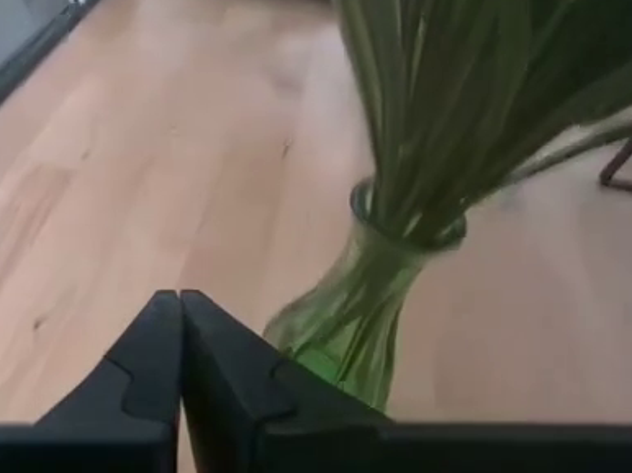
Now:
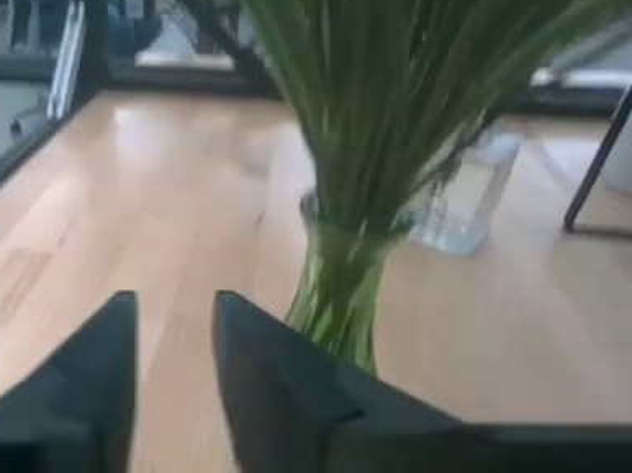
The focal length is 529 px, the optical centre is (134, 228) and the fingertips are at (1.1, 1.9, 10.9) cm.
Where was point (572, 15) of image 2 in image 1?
out of view
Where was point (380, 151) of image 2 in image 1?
[456, 167]
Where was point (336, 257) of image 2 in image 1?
[376, 254]
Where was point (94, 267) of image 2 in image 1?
[117, 187]
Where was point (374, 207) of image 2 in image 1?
[432, 210]
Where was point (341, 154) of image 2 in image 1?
[410, 162]
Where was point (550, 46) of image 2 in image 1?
out of view
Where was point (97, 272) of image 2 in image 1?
[121, 193]
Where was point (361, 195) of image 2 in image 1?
[425, 205]
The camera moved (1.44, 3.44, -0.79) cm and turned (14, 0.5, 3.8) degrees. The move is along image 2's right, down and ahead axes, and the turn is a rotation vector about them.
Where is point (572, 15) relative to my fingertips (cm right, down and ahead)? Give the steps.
Match in image 1: out of view, so can't triangulate
Depth ≈ 11.9 cm
Right of the camera ≈ 10.0 cm
Down from the camera ≈ -4.9 cm
Offset = (right, down, depth) - fingertips = (10.0, -4.9, 11.9) - (1.1, 1.9, 10.9) = (8.9, -6.8, 1.0) cm
Is that point where the fingertips would close? no
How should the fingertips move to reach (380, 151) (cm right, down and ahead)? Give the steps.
Match in image 1: (456, 167)
Lens distortion: small
Without the rotation = (456, 167) rotated by (-14, -0.5, -3.8) degrees = (448, 276)
Shift in y = 276 - 151 = 125 px
Pixels from centre = 276 - 228 = 48 px
Depth = (focal length · move down - pixels from centre · move ahead) / shift = (529 · 3.44 - 48 · (-0.79)) / 125 = (1819.76 - (-37.92)) / 125 = 1857.68 / 125 = 14.9 cm
Right of the camera = (x - centre x) · depth / focal length = (380 - 134) · 14.9 / 529 = 6.9 cm
Down from the camera = (y - centre y) · depth / focal length = (151 - 228) · 14.9 / 529 = -2.2 cm
Offset = (right, down, depth) - fingertips = (6.9, -2.2, 14.9) - (1.1, 1.9, 10.9) = (5.8, -4.1, 4.0) cm
Is that point where the fingertips would close? no
